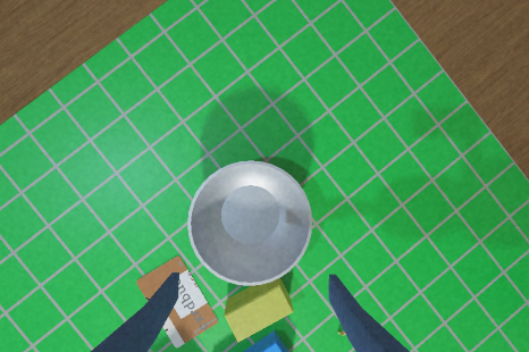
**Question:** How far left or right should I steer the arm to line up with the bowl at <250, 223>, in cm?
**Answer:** 0.6 left

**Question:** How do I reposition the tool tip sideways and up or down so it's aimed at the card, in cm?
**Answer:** 7.3 left and 9.4 down

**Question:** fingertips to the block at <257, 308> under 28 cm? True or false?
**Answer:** True.

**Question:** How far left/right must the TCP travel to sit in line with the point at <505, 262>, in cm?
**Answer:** 28.9 right

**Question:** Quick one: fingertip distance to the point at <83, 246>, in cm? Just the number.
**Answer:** 23.2

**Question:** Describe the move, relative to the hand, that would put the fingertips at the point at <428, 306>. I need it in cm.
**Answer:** 19.7 right, 10.1 down and 14.7 forward

